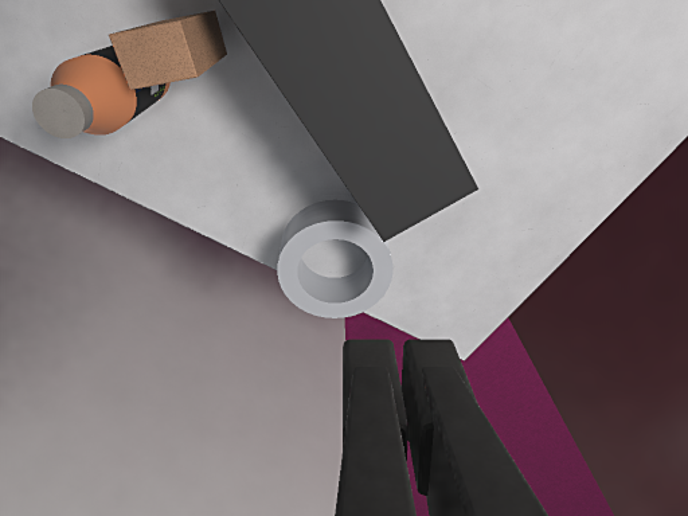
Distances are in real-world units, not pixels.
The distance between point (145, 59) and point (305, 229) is 194 mm.
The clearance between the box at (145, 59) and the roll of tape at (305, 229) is 158 mm.
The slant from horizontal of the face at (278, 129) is 0 degrees.
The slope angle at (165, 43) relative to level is 0 degrees.
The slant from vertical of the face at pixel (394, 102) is 90 degrees.
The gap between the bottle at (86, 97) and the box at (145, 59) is 6 mm.
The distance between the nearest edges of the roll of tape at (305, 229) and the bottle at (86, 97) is 164 mm.
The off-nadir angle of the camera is 31 degrees.
